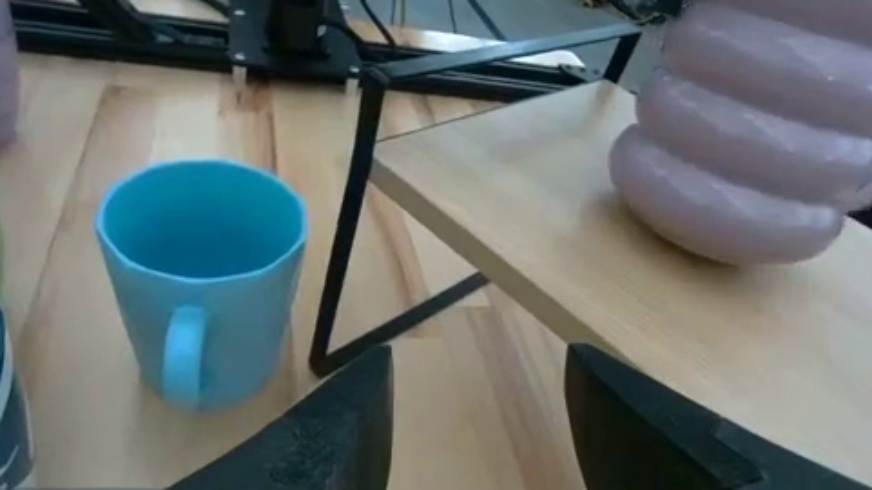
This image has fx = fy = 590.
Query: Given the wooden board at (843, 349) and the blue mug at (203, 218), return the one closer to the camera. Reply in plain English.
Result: Between the wooden board at (843, 349) and the blue mug at (203, 218), the one closer to the camera is the wooden board.
